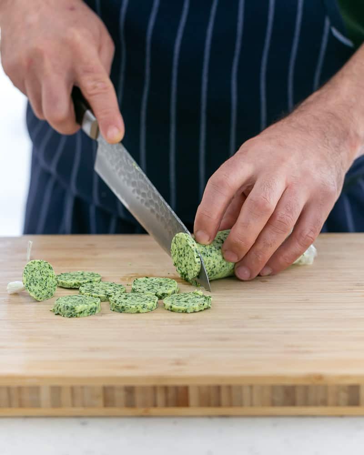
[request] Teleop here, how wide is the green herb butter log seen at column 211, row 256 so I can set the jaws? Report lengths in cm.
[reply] approximately 4.0 centimetres
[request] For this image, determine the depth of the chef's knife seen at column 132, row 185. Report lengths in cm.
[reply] approximately 83.4 centimetres
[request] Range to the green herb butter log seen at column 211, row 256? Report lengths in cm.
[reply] approximately 76.2 centimetres
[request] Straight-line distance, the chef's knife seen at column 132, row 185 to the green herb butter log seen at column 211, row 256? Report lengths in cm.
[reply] approximately 11.8 centimetres
